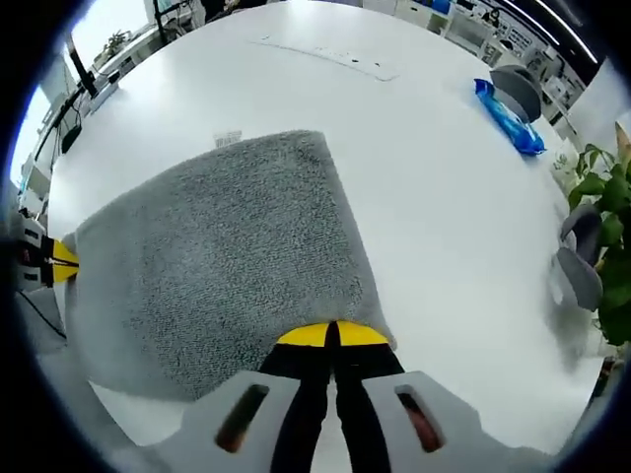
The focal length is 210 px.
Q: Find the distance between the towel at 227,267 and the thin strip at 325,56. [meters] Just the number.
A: 0.309
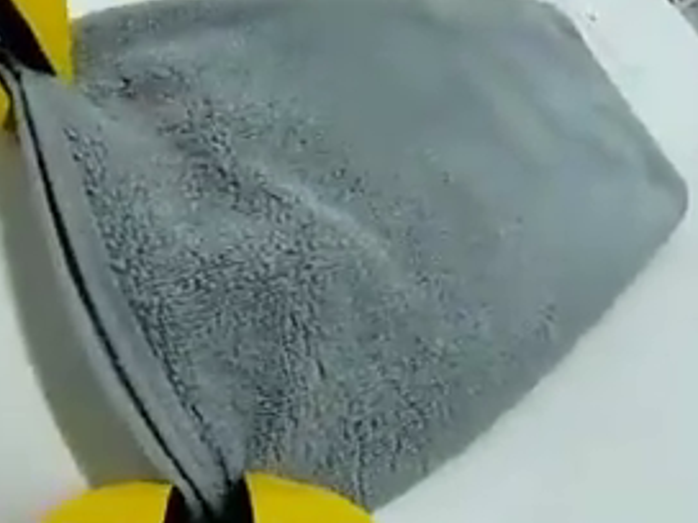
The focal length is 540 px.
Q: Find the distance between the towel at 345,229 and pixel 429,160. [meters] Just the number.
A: 0.054
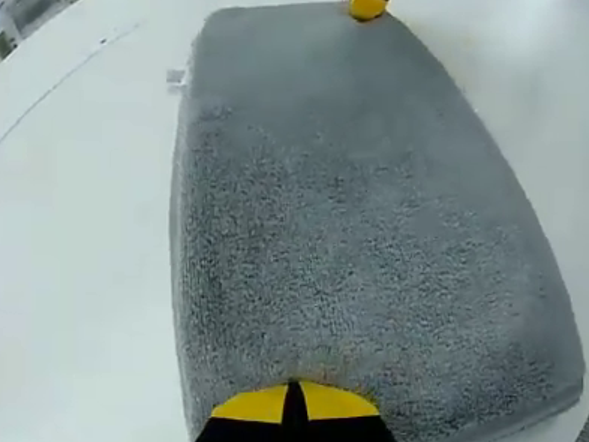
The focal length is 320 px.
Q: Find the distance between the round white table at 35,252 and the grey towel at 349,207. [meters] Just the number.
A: 0.212
